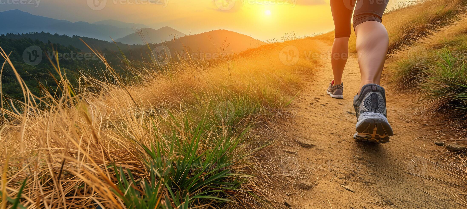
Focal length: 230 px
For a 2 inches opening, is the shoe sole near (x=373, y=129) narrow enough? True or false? False.
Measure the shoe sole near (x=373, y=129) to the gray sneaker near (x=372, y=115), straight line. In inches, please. ~1.7 inches.
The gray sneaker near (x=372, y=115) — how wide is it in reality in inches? ~3.3 inches.
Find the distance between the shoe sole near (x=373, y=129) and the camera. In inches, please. ~25.6 inches.
